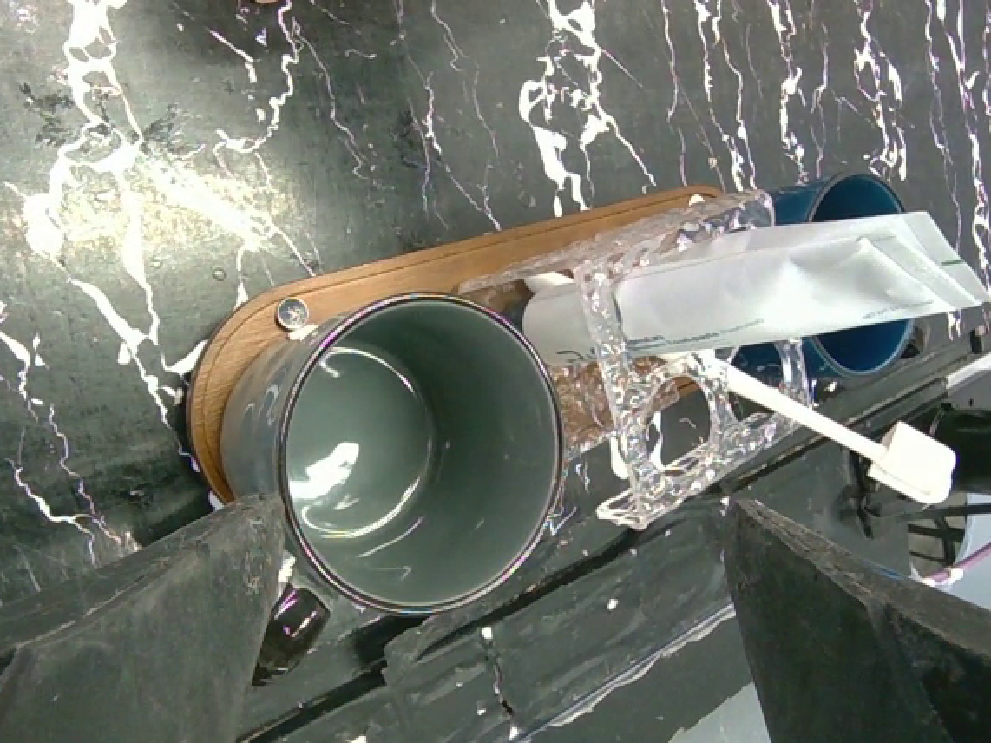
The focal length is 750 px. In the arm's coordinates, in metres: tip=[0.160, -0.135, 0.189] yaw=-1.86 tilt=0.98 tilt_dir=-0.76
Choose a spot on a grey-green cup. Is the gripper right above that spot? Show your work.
Grey-green cup: at (389, 415)
Going straight down, the gripper lands at: (256, 453)
Offset right in the image ≈ 0.041 m
Offset up in the image ≈ 0.015 m
Image right, in the arm's axes = (cos(yaw), sin(yaw)) = (cos(-1.86), sin(-1.86)) = (-0.285, -0.958)
Image up, in the arm's axes = (-sin(yaw), cos(yaw)) = (0.958, -0.285)
Move = offset right × image right + offset up × image up = 0.041 × (-0.285, -0.958) + 0.015 × (0.958, -0.285) = (0.003, -0.044) m
Goal = tip + move = (0.160, -0.135) + (0.003, -0.044) = (0.163, -0.179) m
Length of the move = √(0.003² + (-0.044)²) = 0.044 m
Lined up (within 0.02 m)? 0.044 ≥ 0.02, so no
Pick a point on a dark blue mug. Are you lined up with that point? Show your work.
Dark blue mug: at (854, 351)
Going straight down, the gripper lands at: (256, 453)
Offset right in the image ≈ 0.245 m
Offset up in the image ≈ 0.044 m
Image right, in the arm's axes = (cos(yaw), sin(yaw)) = (cos(-1.86), sin(-1.86)) = (-0.285, -0.958)
Image up, in the arm's axes = (-sin(yaw), cos(yaw)) = (0.958, -0.285)
Move = offset right × image right + offset up × image up = 0.245 × (-0.285, -0.958) + 0.044 × (0.958, -0.285) = (-0.028, -0.247) m
Goal = tip + move = (0.160, -0.135) + (-0.028, -0.247) = (0.132, -0.382) m
Length of the move = √((-0.028)² + (-0.247)²) = 0.249 m
Lined up (within 0.02 m)? 0.249 ≥ 0.02, so no
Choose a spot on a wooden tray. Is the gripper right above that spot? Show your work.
Wooden tray: at (472, 259)
Going straight down, the gripper lands at: (256, 453)
Offset right in the image ≈ 0.083 m
Offset up in the image ≈ 0.080 m
Image right, in the arm's axes = (cos(yaw), sin(yaw)) = (cos(-1.86), sin(-1.86)) = (-0.285, -0.958)
Image up, in the arm's axes = (-sin(yaw), cos(yaw)) = (0.958, -0.285)
Move = offset right × image right + offset up × image up = 0.083 × (-0.285, -0.958) + 0.080 × (0.958, -0.285) = (0.053, -0.102) m
Goal = tip + move = (0.160, -0.135) + (0.053, -0.102) = (0.213, -0.237) m
Length of the move = √(0.053² + (-0.102)²) = 0.115 m
Lined up (within 0.02 m)? 0.115 ≥ 0.02, so no
